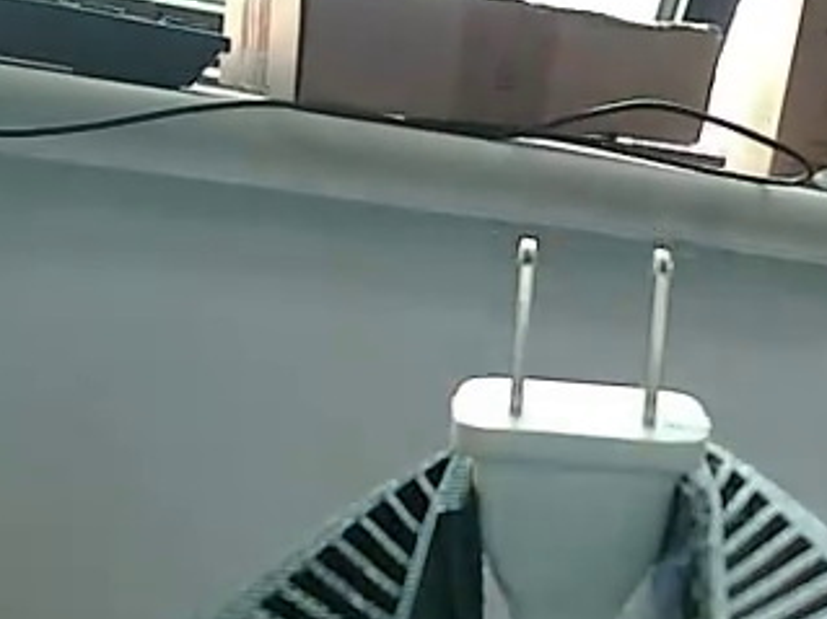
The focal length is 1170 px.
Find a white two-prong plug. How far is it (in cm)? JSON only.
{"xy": [579, 462], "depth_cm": 12.8}
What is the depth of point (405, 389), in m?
0.46
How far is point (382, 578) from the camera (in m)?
0.11
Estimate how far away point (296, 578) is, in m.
0.11
